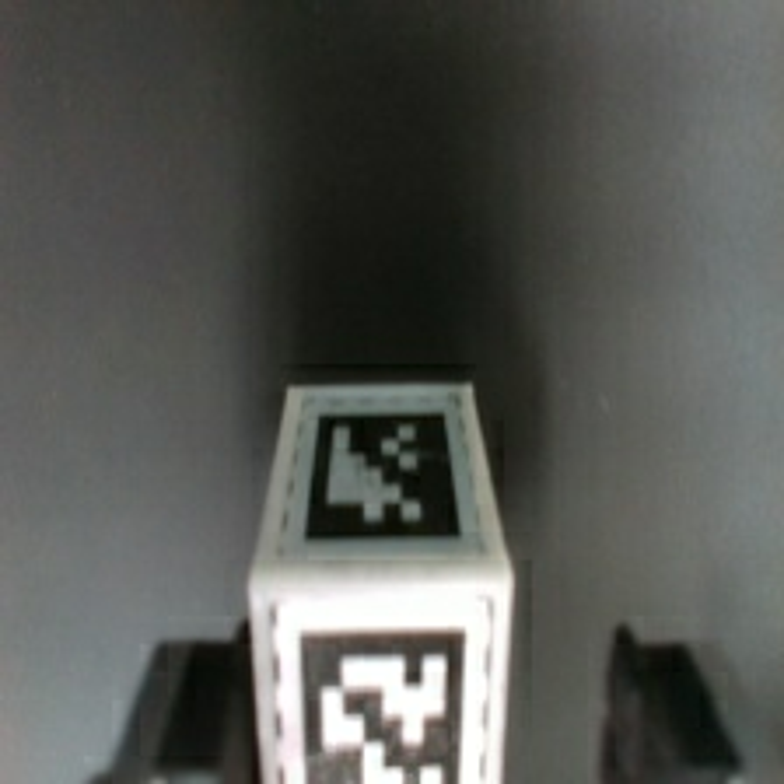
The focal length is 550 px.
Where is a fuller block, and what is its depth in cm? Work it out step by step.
Location: (383, 575)
Edge pixels: (250, 584), (512, 584)
Span in pixels = 512 - 250 = 262 px
Real span: about 3.1 cm
Distance = focal length * real span / span in pixels = 550 * 3.1 / 262 = 6.5 cm
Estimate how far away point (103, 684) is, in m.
0.104
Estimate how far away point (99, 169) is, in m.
0.082
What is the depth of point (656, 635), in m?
0.106
